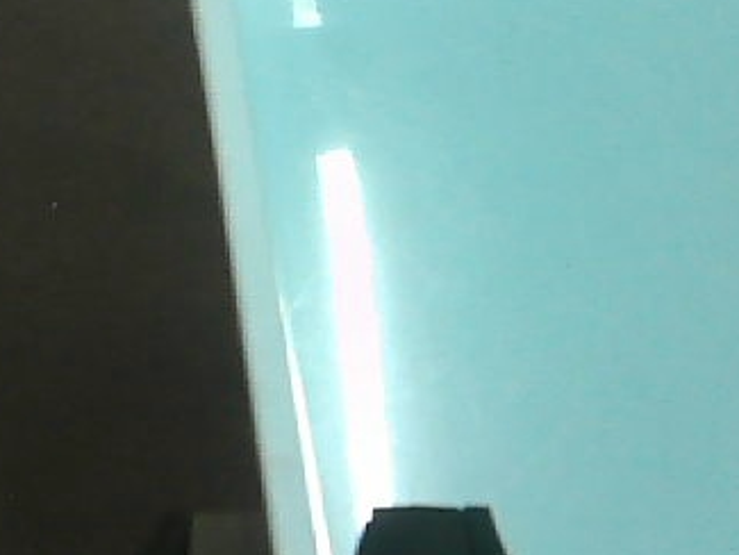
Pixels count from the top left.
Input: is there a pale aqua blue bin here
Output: yes
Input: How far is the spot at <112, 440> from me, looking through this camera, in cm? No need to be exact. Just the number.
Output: 47
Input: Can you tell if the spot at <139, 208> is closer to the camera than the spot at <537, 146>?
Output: no
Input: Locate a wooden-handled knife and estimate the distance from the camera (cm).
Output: no wooden-handled knife in this image
